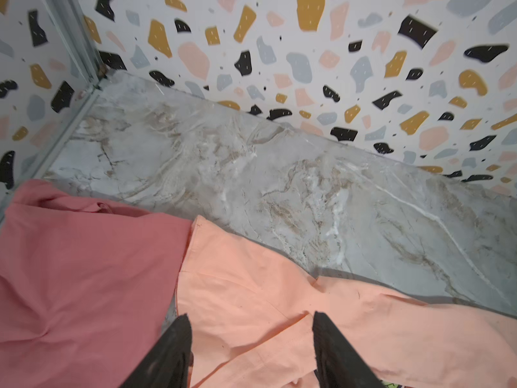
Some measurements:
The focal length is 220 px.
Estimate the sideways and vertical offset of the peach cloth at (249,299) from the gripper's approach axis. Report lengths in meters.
0.003 left, then 0.165 down
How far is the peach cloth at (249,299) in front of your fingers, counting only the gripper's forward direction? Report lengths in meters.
0.157
